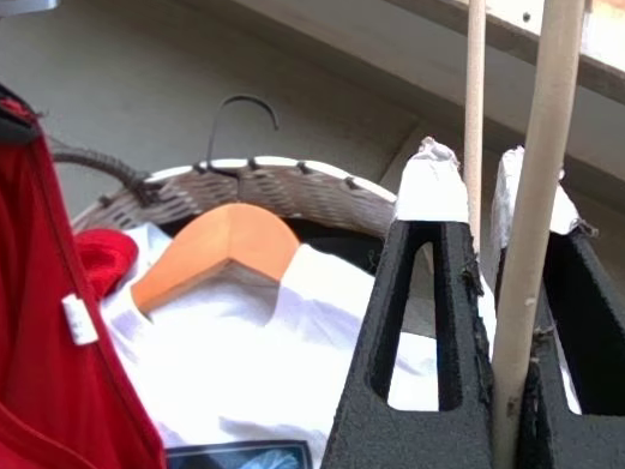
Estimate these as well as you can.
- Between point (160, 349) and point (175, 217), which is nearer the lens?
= point (160, 349)
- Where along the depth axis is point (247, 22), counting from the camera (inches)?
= 38.5
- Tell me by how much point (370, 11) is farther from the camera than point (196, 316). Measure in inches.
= 8.0
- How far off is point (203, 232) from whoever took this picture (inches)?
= 21.7
